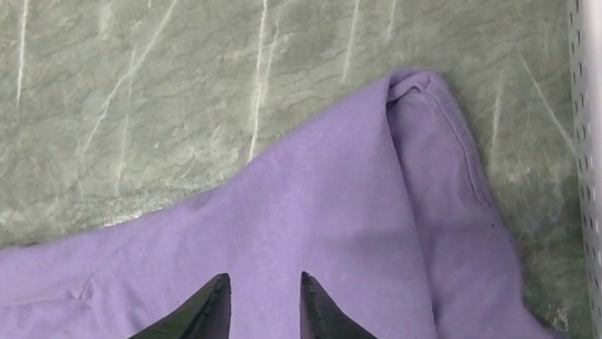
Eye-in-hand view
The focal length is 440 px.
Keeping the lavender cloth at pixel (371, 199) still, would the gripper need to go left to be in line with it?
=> No
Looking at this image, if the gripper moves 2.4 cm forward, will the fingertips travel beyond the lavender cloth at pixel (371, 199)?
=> No
